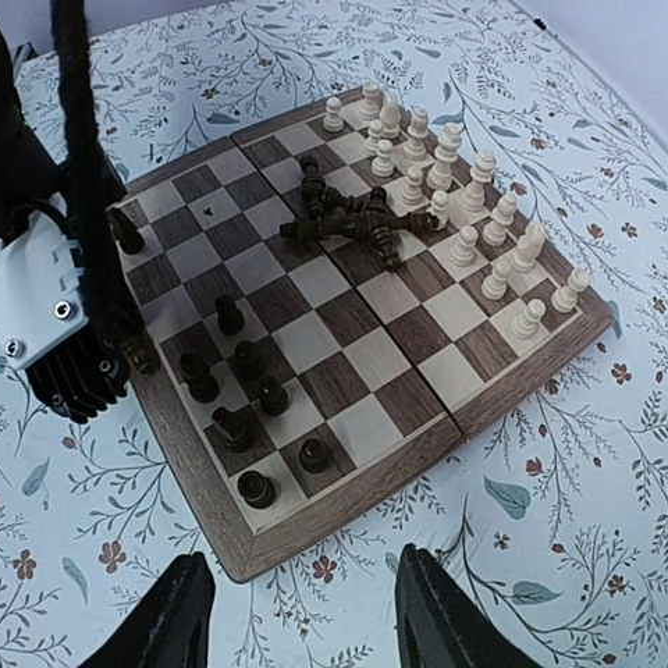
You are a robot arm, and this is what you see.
Relative to my fingers, the board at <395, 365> is on my right.
The dark pawn at <231, 320> is positioned to the gripper's left.
Along where the gripper points, the separation between its tips and the board is 16.6cm.
The remaining forward travel before the fingers are even with the dark pawn at <231, 320> is 18.5cm.
